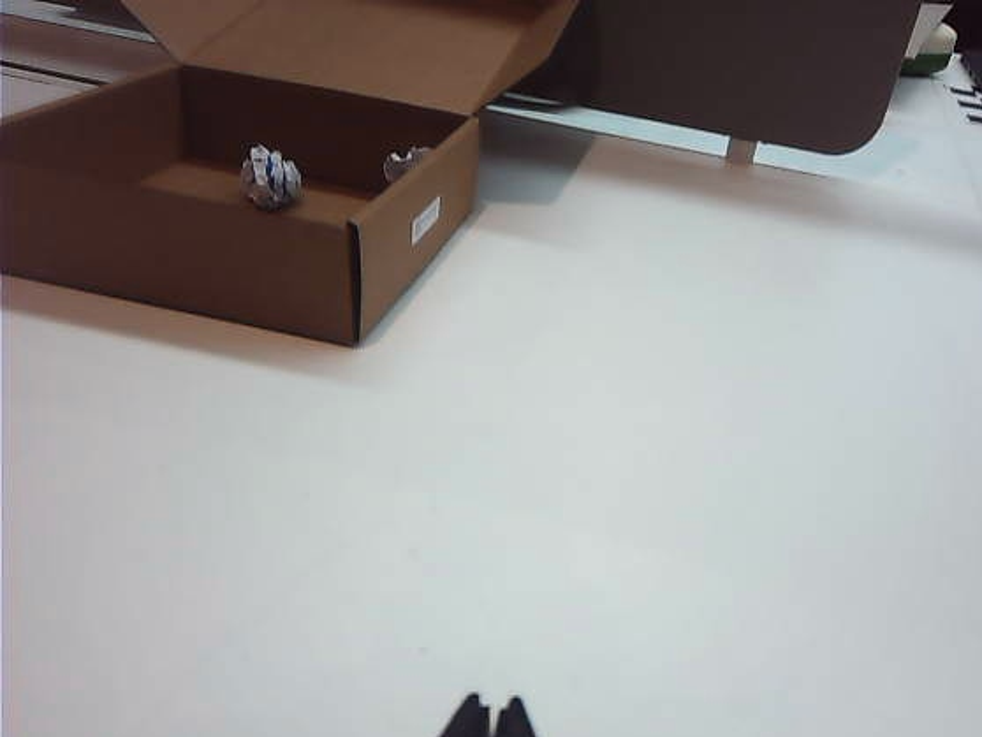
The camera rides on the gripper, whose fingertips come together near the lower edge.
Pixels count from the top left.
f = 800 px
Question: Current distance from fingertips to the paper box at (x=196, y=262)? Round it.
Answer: Around 34 centimeters, I'd say.

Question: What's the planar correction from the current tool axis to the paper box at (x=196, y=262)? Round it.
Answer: Move the gripper 17 centimeters left and 5 centimeters down.

